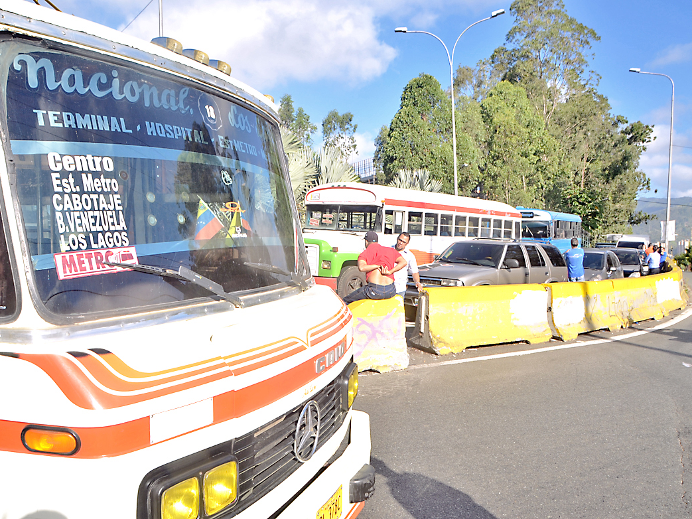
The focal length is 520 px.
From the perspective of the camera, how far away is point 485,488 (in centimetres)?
392

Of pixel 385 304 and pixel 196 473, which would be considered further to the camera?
pixel 385 304

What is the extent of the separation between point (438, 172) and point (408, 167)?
6.13ft

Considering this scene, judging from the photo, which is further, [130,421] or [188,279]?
[188,279]

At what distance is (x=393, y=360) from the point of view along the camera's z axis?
6929 millimetres

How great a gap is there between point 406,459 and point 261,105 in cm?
304

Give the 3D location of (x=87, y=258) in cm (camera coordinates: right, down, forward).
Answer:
(-96, 0, 192)

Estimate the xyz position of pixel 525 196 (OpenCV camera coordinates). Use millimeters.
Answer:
(13451, -4703, 39591)

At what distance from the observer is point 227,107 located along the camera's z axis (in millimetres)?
2701

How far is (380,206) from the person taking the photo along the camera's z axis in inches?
540

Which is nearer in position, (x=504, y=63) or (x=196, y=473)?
(x=196, y=473)

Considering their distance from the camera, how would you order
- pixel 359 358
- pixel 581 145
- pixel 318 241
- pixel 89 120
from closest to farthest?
pixel 89 120 < pixel 359 358 < pixel 318 241 < pixel 581 145

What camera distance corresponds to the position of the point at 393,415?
17.4 feet

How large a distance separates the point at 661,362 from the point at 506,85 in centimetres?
3775

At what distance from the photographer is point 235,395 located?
6.27 feet

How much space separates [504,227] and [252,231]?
59.3 feet

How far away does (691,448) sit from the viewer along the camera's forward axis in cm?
479

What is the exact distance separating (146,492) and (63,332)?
1.91 ft

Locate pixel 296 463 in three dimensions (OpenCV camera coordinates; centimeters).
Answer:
(-22, 91, 232)

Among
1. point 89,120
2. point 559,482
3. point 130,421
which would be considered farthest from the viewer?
point 559,482

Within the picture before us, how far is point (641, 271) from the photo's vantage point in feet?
61.2

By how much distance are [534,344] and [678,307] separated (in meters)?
8.12

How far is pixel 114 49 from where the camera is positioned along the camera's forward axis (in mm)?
2128
